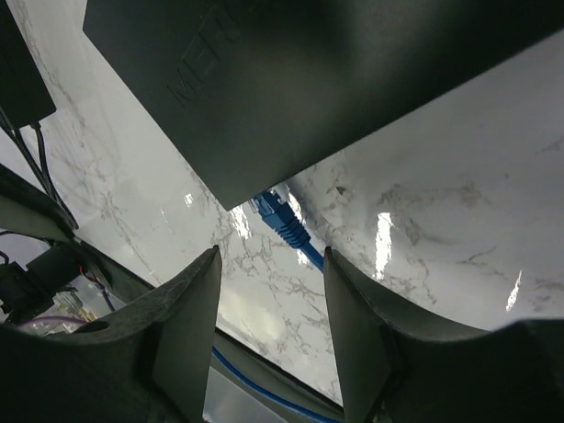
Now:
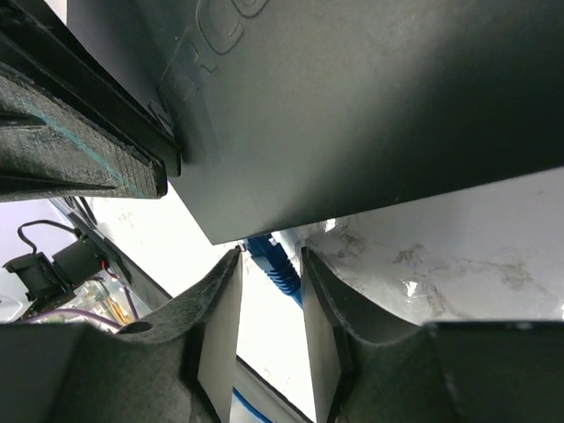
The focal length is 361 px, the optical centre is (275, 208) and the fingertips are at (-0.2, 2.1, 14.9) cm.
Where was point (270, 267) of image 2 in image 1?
[280, 223]
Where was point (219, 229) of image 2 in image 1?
[234, 189]
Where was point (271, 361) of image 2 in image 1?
[274, 335]
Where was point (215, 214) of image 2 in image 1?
[229, 174]
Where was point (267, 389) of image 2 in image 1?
[267, 367]
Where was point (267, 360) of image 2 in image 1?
[269, 335]
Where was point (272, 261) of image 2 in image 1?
[282, 217]
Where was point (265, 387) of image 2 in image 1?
[264, 365]
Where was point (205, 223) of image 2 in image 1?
[217, 187]
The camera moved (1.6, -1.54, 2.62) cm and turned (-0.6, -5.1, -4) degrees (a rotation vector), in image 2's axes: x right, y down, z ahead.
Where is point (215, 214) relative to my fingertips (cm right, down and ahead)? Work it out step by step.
In image 1: (229, 174)
Lens distortion: small
With the camera's turn undone = (229, 174) rotated by (0.6, 5.1, 4) degrees = (264, 168)
Parallax in x = 264 − 215 = 49 px
Pixels from centre = 264 − 275 = -11 px
Depth = (focal length × move right − pixels from centre × move ahead) / parallax = (361 × 1.6 − (-11) × 2.62) / 49 = (577.6 − (-28.82)) / 49 = 606.42 / 49 = 12.4 cm
Right of the camera = (x − centre x) × depth / focal length = (215 − 275) × 12.4 / 361 = -2.1 cm
Down from the camera = (y − centre y) × depth / focal length = (214 − 208) × 12.4 / 361 = 0.2 cm
From the fingertips = (right, down, depth) − fingertips = (-2.1, 0.2, 12.4) − (-0.2, 2.1, 14.9) = (-1.9, -1.9, -2.5) cm
Between the fingers? no
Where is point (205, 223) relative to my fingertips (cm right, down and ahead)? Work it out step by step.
In image 1: (217, 187)
Lens distortion: small
With the camera's turn undone = (217, 187) rotated by (0.6, 5.1, 4) degrees = (251, 181)
Parallax in x = 251 − 205 = 46 px
Pixels from centre = 251 − 275 = -24 px
Depth = (focal length × move right − pixels from centre × move ahead) / parallax = (361 × 1.6 − (-24) × 2.62) / 46 = (577.6 − (-62.88)) / 46 = 640.48 / 46 = 13.9 cm
Right of the camera = (x − centre x) × depth / focal length = (205 − 275) × 13.9 / 361 = -2.7 cm
Down from the camera = (y − centre y) × depth / focal length = (223 − 208) × 13.9 / 361 = 0.6 cm
From the fingertips = (right, down, depth) − fingertips = (-2.7, 0.6, 13.9) − (-0.2, 2.1, 14.9) = (-2.5, -1.5, -1.0) cm
Between the fingers? maybe
